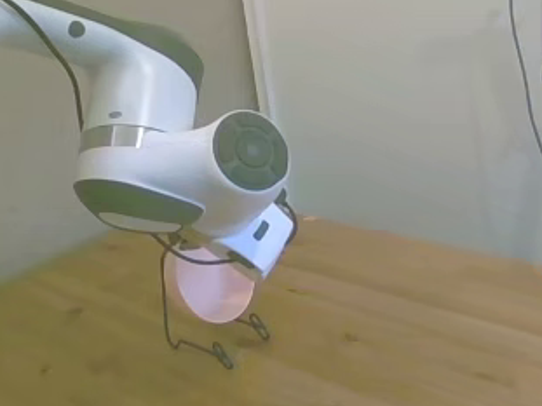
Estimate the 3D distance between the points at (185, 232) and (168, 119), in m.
0.144
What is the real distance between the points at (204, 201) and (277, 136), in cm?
8.2
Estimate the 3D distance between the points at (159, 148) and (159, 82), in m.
0.066
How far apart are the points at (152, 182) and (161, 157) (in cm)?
2.1
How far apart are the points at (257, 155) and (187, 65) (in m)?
0.118
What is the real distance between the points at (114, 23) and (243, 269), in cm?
31.2
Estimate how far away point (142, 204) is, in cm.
55.7
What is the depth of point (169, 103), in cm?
58.9
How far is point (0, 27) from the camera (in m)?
0.509
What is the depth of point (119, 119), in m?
0.569
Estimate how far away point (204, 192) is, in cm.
56.2
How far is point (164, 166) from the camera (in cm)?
55.2
